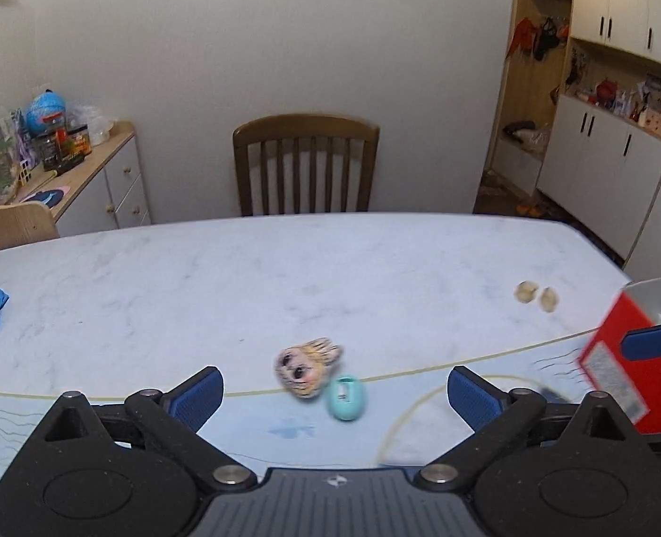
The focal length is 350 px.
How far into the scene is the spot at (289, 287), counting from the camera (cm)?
41.1
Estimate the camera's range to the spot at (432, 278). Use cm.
44.0
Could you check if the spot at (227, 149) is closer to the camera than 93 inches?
yes
